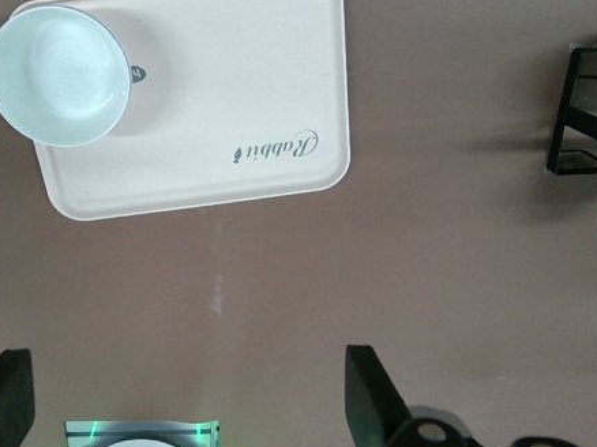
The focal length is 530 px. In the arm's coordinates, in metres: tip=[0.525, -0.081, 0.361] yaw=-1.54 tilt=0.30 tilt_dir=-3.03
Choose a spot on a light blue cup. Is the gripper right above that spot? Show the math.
Light blue cup: pixel (55, 66)
Where the gripper would land: (202, 76)
Error right in the picture ≈ -0.133 m
Error up in the picture ≈ 0.018 m
Picture right, in the arm's axes = (cos(yaw), sin(yaw)) = (cos(-1.54), sin(-1.54)) = (0.031, -1.000)
Picture up, in the arm's axes = (-sin(yaw), cos(yaw)) = (1.000, 0.031)
Move = error right × picture right + error up × picture up = -0.133 × (0.031, -1.000) + 0.018 × (1.000, 0.031) = (0.014, 0.134) m
Goal = tip + move = (0.525, -0.081) + (0.014, 0.134) = (0.539, 0.053) m
Distance to move = √(0.014² + 0.134²) = 0.135 m
Lined up (within 0.02 m)? 0.135 ≥ 0.02, so no
